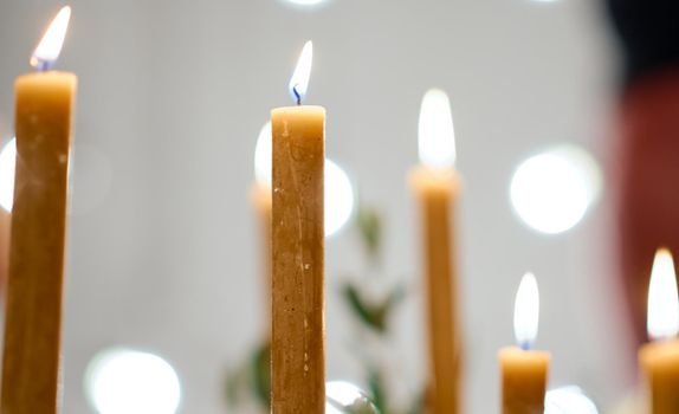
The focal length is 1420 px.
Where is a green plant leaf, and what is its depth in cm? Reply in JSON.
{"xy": [262, 374], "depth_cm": 67.8}
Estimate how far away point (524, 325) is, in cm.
52.9
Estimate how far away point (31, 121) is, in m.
0.461
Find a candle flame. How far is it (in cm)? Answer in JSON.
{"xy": [437, 130], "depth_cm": 67.3}
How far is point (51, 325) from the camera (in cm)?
45.6
